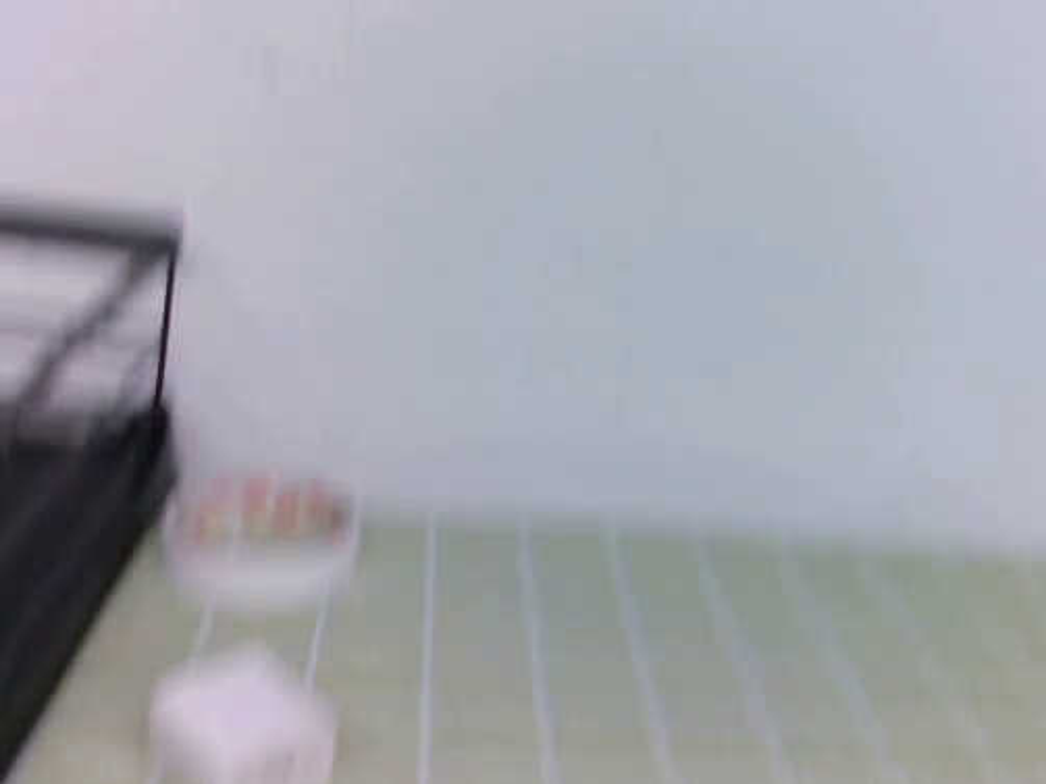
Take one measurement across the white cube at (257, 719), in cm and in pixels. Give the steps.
True size ≈ 6.8 cm
Opposite edges: (150, 719), (335, 719)
Apparent size = 335 − 150 = 185 px
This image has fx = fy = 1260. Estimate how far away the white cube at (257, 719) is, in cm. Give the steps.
Depth = focal length × true size ÷ apparent size = 1260 × 6.8 ÷ 185 = 46.3 cm
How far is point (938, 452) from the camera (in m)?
0.774
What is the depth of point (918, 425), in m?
0.766
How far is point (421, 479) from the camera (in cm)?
73.2
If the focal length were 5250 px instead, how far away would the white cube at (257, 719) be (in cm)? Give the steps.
Depth = focal length × true size ÷ apparent size = 5250 × 6.8 ÷ 185 = 193.0 cm
